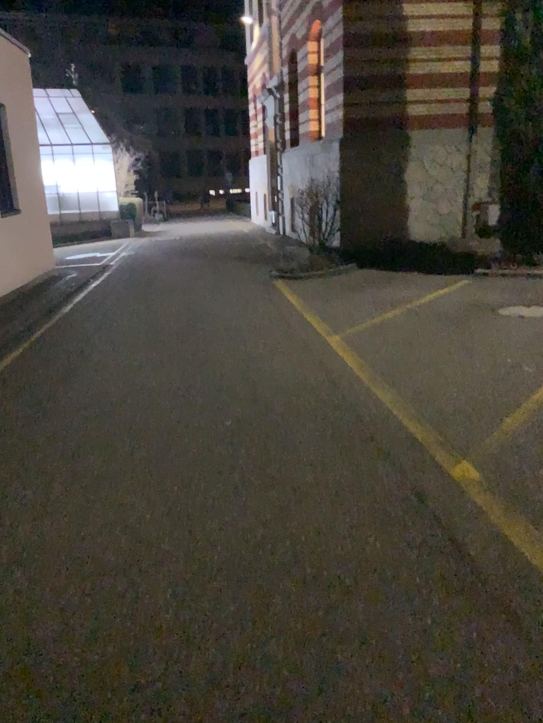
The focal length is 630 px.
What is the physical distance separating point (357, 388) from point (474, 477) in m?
1.61

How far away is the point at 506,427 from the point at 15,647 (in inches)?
115

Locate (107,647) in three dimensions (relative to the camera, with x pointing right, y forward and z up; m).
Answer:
(-0.57, 2.22, -1.00)

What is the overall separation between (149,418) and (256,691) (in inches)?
106

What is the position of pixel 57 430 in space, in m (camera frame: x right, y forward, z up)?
(-1.48, 4.35, -0.48)

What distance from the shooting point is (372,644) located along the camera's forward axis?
2.17 meters

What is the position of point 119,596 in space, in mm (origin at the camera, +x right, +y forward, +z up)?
(-597, 2490, -925)

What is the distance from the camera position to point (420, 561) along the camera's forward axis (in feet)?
8.60

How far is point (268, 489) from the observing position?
3319mm

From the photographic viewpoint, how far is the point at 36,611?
244 cm

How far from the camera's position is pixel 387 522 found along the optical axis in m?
2.93

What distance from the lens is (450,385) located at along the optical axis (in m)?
4.69

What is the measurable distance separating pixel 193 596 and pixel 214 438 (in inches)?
64.0

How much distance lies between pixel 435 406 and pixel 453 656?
241 centimetres

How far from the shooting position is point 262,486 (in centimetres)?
336

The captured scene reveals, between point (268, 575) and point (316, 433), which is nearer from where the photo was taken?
point (268, 575)

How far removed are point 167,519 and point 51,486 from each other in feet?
2.72

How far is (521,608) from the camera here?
2.30 m

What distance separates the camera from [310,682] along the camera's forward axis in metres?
2.02
